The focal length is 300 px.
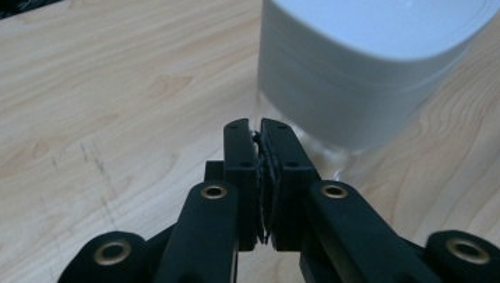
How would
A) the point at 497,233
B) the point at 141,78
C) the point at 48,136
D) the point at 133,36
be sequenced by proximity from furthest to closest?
1. the point at 133,36
2. the point at 141,78
3. the point at 48,136
4. the point at 497,233

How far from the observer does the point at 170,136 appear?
0.217 metres

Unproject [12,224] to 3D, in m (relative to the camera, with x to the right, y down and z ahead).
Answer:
(-0.144, 0.051, 0.173)

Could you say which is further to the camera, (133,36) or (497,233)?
(133,36)

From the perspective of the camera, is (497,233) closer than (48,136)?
Yes

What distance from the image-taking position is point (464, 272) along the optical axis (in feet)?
0.182

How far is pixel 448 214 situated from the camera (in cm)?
19.1

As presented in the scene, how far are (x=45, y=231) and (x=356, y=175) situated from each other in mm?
199

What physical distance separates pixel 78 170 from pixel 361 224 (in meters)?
0.192

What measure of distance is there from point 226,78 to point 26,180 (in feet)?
0.539

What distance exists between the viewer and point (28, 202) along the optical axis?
0.182m

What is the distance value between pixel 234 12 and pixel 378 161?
0.204 m

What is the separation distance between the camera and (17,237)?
16.9cm

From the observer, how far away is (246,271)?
0.166m

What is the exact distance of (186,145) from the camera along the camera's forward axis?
213mm

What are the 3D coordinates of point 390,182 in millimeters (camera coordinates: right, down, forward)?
(92, 27, 203)

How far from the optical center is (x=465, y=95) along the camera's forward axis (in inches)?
9.90
